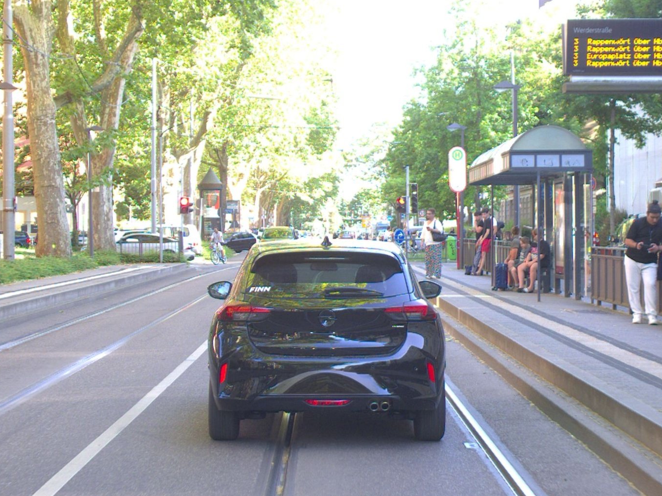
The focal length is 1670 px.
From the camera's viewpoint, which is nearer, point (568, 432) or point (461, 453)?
point (461, 453)

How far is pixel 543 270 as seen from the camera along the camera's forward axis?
1257 inches

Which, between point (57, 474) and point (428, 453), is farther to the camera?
point (428, 453)

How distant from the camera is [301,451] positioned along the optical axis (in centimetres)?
1180

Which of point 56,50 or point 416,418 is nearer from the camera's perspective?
point 416,418

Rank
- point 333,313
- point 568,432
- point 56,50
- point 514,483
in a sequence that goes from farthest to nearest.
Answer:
point 56,50, point 568,432, point 333,313, point 514,483

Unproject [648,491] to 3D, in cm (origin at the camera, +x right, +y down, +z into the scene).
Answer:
(181, 138, 952)

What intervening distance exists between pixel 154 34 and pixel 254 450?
49.8m

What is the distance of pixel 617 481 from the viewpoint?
9.87 meters

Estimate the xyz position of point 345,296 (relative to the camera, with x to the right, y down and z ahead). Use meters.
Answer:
(0.10, 0.32, 11.18)

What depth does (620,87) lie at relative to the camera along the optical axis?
1771 centimetres

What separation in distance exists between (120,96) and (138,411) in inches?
1947

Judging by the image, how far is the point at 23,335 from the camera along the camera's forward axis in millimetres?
23945

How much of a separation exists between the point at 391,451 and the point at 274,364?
110 cm

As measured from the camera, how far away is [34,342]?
22960 millimetres

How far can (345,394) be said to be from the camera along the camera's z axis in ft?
36.3

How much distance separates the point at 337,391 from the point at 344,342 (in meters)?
0.33

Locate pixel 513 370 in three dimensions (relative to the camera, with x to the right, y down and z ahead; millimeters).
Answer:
(1856, 1235, 16902)

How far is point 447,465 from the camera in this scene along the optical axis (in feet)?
35.9

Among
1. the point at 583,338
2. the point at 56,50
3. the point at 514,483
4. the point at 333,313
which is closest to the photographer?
the point at 514,483

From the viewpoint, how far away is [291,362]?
36.6 ft

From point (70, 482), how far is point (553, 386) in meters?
5.88

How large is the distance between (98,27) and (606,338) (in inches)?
2106
